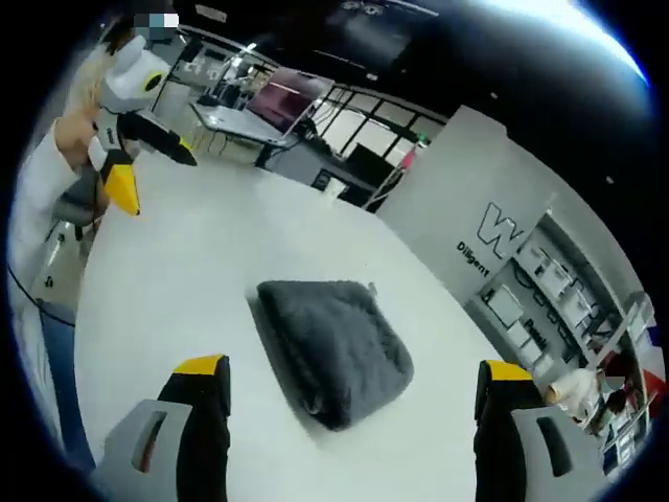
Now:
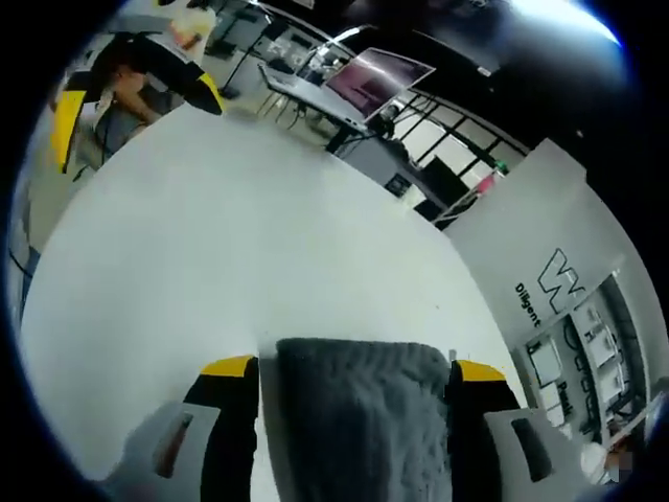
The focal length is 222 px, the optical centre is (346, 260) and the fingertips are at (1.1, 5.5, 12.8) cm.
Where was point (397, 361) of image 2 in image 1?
[332, 292]
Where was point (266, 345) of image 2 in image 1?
[249, 291]
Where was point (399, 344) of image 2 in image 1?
[331, 283]
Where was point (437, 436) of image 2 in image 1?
[372, 336]
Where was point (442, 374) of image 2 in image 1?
[363, 296]
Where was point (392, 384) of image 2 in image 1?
[332, 306]
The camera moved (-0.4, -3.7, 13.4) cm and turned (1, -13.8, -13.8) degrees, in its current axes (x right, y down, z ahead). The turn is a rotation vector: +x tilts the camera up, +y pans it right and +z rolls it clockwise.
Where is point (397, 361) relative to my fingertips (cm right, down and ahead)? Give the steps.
Same point in image 1: (332, 292)
Lens distortion: too large to triangulate
Depth: about 18.4 cm
Right of the camera: about 4.7 cm
Down from the camera: about 9.2 cm
Offset = (right, down, depth) - fingertips = (4.7, 9.2, 18.4) - (1.1, 5.5, 12.8) = (3.6, 3.7, 5.6) cm
Between the fingers? no
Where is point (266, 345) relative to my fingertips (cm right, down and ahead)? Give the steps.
Same point in image 1: (249, 291)
Lens distortion: too large to triangulate
Depth: about 16.3 cm
Right of the camera: about -6.5 cm
Down from the camera: about 6.9 cm
Offset = (right, down, depth) - fingertips = (-6.5, 6.9, 16.3) - (1.1, 5.5, 12.8) = (-7.6, 1.4, 3.5) cm
Between the fingers? no
